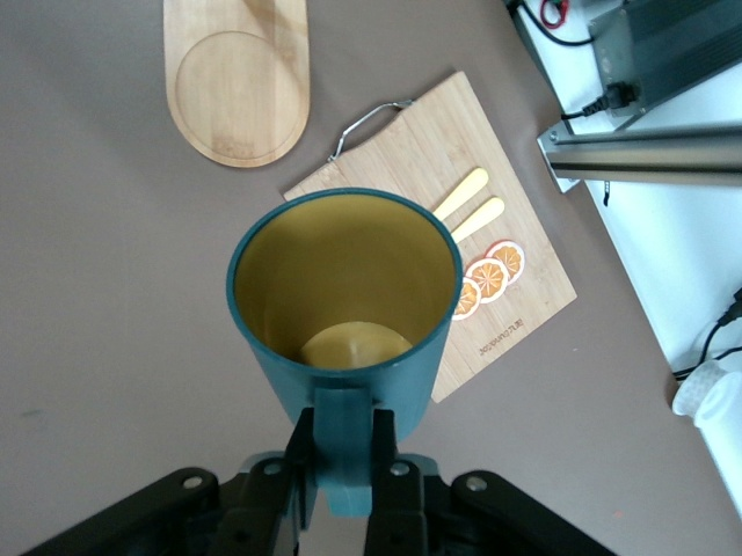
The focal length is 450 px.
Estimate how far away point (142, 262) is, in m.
0.47
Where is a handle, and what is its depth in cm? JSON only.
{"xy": [400, 104], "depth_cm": 49.0}
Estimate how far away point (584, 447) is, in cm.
69.4
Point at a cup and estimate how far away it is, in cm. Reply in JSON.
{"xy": [343, 280], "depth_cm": 20.6}
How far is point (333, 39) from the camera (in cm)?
46.2
